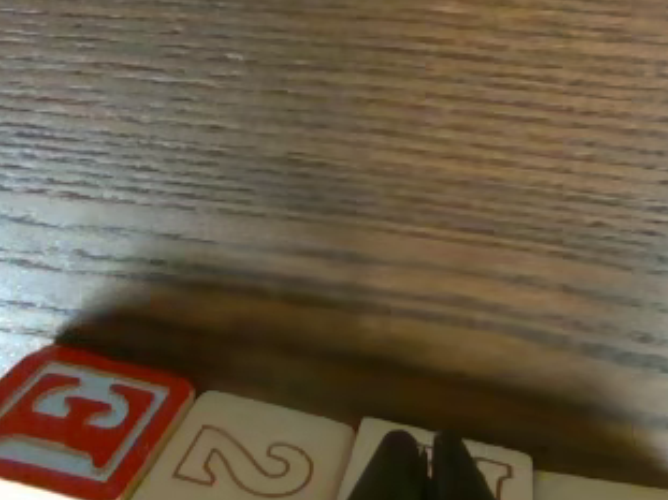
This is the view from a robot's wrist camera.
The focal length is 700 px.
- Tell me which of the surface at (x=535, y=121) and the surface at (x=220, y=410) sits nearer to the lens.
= surface at (x=535, y=121)
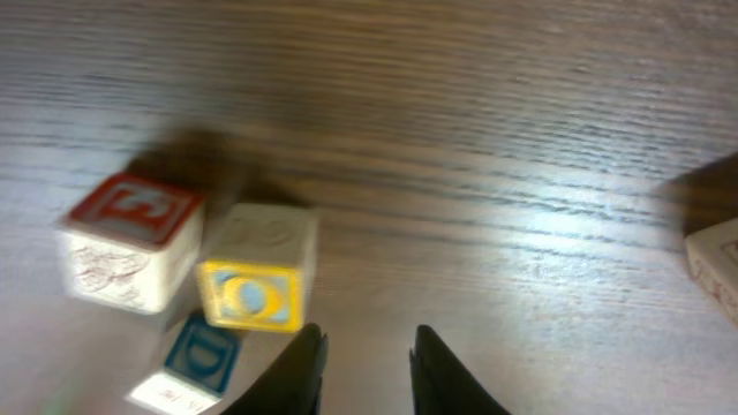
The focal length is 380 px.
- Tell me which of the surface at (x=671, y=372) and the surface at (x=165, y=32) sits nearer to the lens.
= surface at (x=165, y=32)
